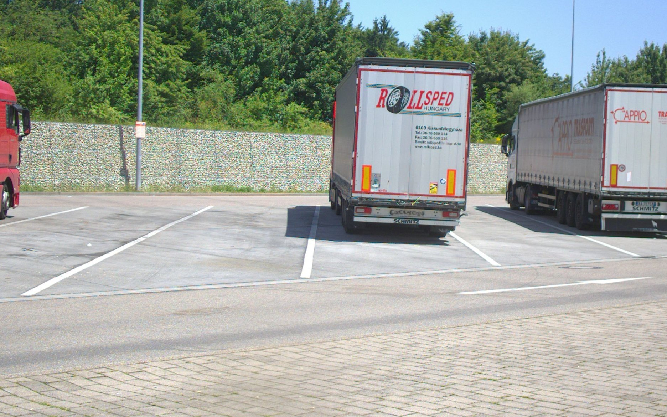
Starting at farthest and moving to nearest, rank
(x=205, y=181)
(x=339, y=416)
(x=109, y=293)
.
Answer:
1. (x=205, y=181)
2. (x=109, y=293)
3. (x=339, y=416)

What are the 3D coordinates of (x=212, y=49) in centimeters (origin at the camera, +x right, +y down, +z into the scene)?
(-551, -720, 5549)

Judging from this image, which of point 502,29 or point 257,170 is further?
point 502,29

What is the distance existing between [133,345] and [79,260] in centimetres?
983

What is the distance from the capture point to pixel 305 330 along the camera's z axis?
11.9 m

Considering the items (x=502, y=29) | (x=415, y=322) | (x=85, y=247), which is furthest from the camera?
(x=502, y=29)

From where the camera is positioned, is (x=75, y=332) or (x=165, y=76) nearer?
(x=75, y=332)

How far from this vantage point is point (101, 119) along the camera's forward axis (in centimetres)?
4991

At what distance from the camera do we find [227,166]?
51.7m

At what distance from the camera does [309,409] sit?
7.49 m

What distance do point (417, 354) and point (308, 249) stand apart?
1454 cm

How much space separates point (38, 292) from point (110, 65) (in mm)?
36299

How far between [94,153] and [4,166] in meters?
18.9

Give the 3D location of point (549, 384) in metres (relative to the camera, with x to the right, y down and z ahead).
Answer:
(1.53, 1.24, 8.69)

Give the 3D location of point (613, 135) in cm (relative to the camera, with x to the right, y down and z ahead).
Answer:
(728, -189, 3177)

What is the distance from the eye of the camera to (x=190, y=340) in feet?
36.5

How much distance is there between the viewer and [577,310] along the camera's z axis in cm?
1423

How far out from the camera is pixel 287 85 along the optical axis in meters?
57.7

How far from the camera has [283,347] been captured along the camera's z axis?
10623 millimetres

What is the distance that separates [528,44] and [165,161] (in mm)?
29381

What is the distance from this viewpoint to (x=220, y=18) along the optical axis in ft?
186

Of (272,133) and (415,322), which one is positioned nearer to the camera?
(415,322)

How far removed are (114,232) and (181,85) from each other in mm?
27103
